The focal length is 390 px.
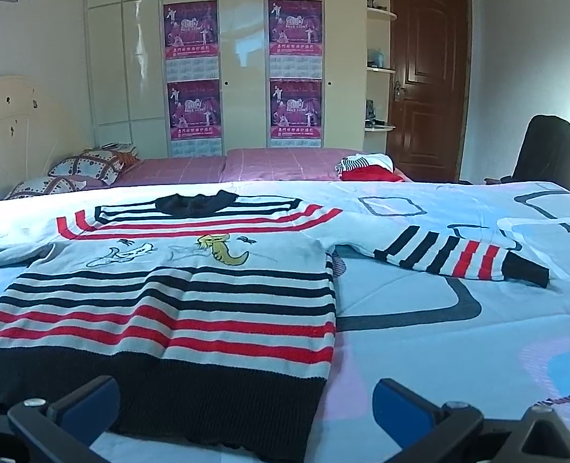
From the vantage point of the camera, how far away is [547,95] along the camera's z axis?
2.476m

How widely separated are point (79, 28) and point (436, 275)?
9.820ft

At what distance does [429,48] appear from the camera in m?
3.269

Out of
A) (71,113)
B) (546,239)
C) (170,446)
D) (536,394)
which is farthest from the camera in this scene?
(71,113)

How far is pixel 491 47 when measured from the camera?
119.91 inches

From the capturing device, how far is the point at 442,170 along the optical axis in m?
3.786

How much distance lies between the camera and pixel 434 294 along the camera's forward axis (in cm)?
46.9

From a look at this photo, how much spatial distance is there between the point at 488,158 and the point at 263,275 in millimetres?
3588

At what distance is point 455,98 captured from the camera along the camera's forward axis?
350.2 centimetres

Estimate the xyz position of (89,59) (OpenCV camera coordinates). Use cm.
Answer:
(-143.9, -139.0, 255.1)

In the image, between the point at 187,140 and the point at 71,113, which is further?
the point at 187,140

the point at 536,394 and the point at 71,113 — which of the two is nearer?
the point at 536,394

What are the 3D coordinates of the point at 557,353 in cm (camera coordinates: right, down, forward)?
(31.5, 12.2, 35.1)

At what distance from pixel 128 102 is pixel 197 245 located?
2.634 m

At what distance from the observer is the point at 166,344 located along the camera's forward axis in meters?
0.357

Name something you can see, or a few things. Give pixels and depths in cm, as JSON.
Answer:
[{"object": "dark chair", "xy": [546, 153], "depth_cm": 239.7}]

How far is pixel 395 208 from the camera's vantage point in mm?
754

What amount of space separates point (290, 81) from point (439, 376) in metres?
2.851
